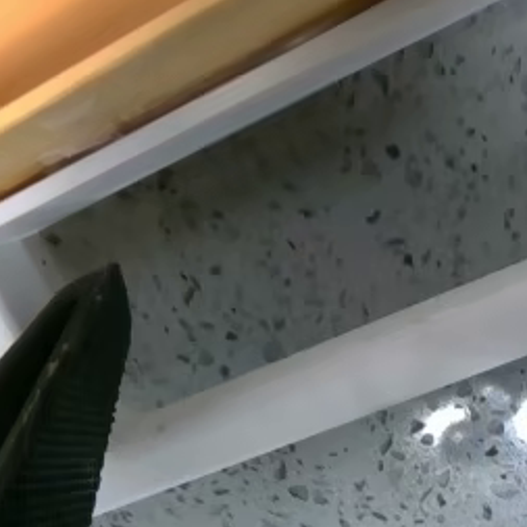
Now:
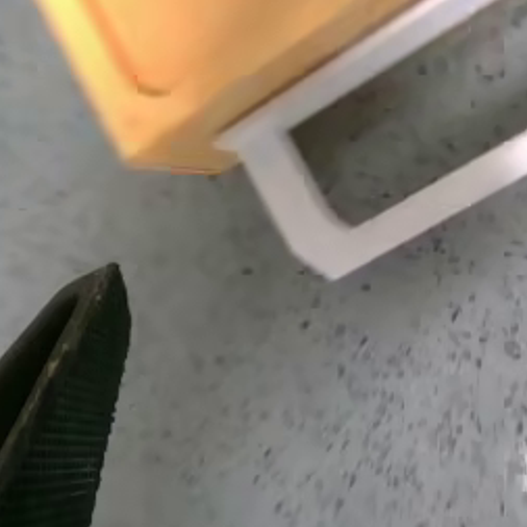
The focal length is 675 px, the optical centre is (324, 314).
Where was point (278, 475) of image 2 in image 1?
out of view
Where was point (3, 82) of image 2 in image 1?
out of view
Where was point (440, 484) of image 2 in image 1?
out of view
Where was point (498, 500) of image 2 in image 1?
out of view
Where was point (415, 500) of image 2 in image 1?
out of view
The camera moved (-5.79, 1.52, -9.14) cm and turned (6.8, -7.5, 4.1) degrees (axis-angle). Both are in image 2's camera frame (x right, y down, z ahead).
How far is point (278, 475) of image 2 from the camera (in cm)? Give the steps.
In image 1: out of view, so can't triangulate
Depth ≈ 27.6 cm
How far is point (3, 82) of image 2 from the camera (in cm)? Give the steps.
In image 1: out of view, so can't triangulate
Depth ≈ 28.1 cm
